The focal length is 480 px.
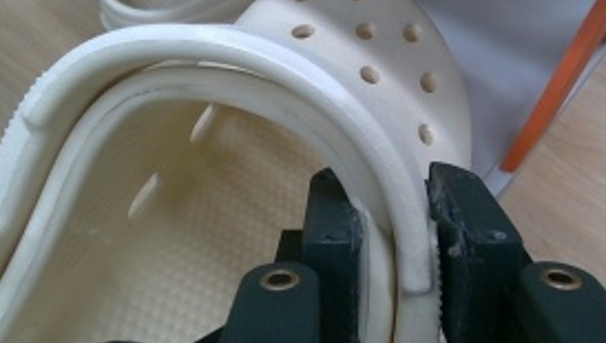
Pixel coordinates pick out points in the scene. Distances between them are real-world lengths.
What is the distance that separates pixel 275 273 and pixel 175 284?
4.88 inches

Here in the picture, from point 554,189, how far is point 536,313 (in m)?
0.179

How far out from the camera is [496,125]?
231mm

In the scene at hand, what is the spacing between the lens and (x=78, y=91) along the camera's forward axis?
0.326ft

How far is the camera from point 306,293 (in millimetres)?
70

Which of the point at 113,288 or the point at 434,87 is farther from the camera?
the point at 113,288

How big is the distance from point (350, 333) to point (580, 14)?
0.271 metres

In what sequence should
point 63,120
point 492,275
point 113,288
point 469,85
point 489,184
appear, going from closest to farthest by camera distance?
point 492,275 → point 63,120 → point 113,288 → point 489,184 → point 469,85

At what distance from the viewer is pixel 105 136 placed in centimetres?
10.7

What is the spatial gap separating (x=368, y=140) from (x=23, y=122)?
0.221 ft

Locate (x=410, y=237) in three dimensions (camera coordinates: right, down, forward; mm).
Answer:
(20, 12, 85)

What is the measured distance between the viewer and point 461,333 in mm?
77

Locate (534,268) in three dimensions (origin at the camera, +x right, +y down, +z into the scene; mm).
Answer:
(37, 15, 73)

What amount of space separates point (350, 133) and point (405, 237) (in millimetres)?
21

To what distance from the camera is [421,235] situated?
85 millimetres

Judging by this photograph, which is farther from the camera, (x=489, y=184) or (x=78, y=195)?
(x=489, y=184)

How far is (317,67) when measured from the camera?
0.289ft

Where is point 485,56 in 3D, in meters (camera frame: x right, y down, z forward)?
(0.102, -0.064, 0.258)

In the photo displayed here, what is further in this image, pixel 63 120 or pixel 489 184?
pixel 489 184

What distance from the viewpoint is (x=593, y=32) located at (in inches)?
7.15

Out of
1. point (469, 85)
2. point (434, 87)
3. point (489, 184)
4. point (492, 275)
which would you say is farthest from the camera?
point (469, 85)

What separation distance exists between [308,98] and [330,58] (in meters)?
0.067

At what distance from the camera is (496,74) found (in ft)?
0.821
